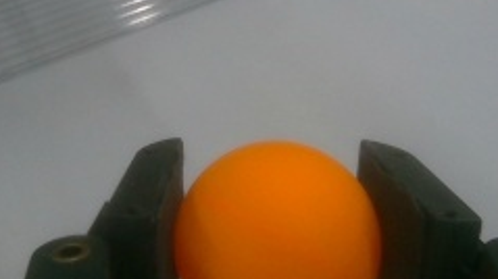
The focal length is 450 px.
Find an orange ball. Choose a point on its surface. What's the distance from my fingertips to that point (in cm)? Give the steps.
Where the fingertips would meet: pixel (264, 169), depth: about 11.2 cm
Orange ball: pixel (276, 230), depth: about 6.8 cm
Forward = object depth - fingertip depth = 6.8 - 11.2 = -4.4 cm
Right of the fingertips: about -0.2 cm
Down from the fingertips: about 0.6 cm
Distance = sqrt(forward^2 + right^2 + down^2) = sqrt((-4.4)^2 + (-0.2)^2 + 0.6^2) = 4.4 cm
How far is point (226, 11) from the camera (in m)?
0.299
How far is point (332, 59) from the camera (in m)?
0.268
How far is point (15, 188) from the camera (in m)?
0.217
